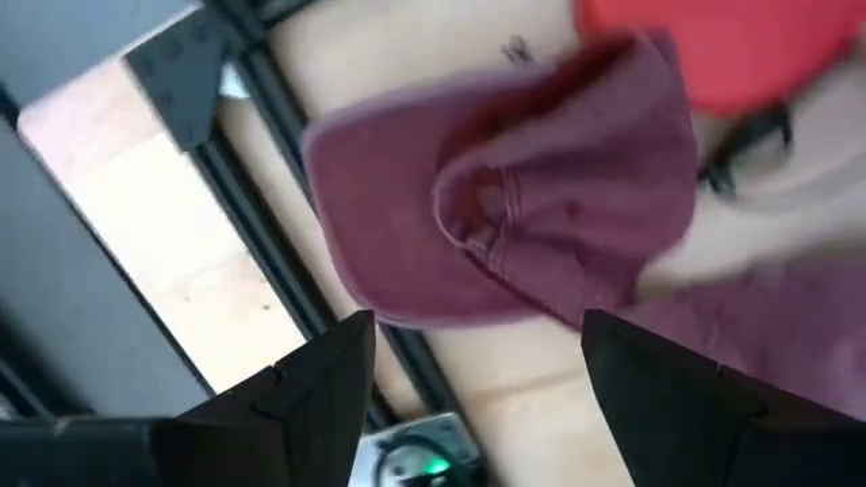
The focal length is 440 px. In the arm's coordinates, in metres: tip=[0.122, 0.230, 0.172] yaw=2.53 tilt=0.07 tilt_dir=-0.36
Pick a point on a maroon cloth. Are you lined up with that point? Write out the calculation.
Maroon cloth: pixel (504, 180)
Going straight down, the gripper lands at: (472, 185)
Gap right in the picture ≈ 0.018 m
Gap up in the picture ≈ 0.002 m
Picture right, in the arm's axes = (cos(yaw), sin(yaw)) = (cos(2.53), sin(2.53)) = (-0.819, 0.574)
Picture up, in the arm's axes = (-sin(yaw), cos(yaw)) = (-0.574, -0.819)
Move = gap right × picture right + gap up × picture up = 0.018 × (-0.819, 0.574) + 0.002 × (-0.574, -0.819) = (-0.016, 0.009) m
Target = tip + move = (0.122, 0.230) + (-0.016, 0.009) = (0.106, 0.239) m
Distance to move = √((-0.016)² + 0.009²) = 0.018 m
Lined up (within 0.02 m)? 0.018 < 0.02, so yes
